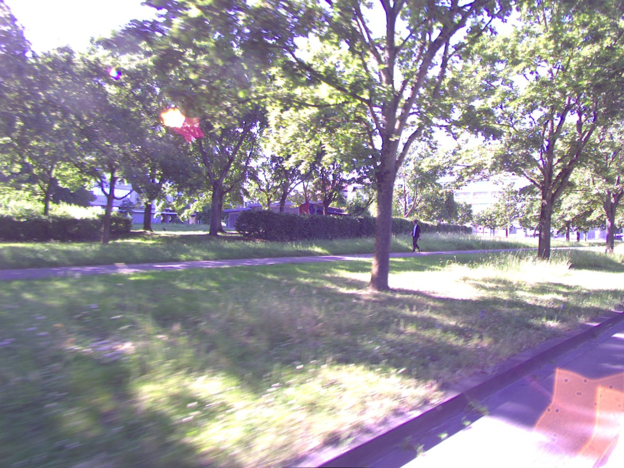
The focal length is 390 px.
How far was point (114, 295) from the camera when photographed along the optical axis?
6852 mm

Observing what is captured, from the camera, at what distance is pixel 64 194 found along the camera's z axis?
43.9 m

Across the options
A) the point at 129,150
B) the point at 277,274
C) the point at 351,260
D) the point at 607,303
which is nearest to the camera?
the point at 607,303

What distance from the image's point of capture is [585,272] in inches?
468

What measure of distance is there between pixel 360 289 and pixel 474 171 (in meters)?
12.2

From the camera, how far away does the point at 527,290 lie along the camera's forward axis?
8185 millimetres

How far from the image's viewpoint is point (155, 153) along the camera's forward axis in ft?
54.5

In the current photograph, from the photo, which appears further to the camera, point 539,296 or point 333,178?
point 333,178

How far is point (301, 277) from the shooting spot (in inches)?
383

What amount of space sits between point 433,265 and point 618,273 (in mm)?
5640

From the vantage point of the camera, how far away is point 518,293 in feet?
25.6

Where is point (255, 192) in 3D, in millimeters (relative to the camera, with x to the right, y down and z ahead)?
(-6435, -4585, 44694)

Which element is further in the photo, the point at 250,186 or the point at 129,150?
the point at 250,186

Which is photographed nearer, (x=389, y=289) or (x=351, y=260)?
(x=389, y=289)

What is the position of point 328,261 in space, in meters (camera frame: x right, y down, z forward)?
(0.60, 0.90, 13.29)

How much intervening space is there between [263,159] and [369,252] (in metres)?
25.9

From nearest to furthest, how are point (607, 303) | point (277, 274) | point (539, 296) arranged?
point (607, 303)
point (539, 296)
point (277, 274)

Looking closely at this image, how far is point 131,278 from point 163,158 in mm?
9439

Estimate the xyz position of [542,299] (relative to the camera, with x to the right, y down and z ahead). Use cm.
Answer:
(440, 121, 720)

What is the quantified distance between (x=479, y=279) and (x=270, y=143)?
649cm

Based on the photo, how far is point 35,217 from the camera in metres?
22.6

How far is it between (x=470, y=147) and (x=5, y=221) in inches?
937

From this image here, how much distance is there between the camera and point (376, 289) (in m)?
7.85
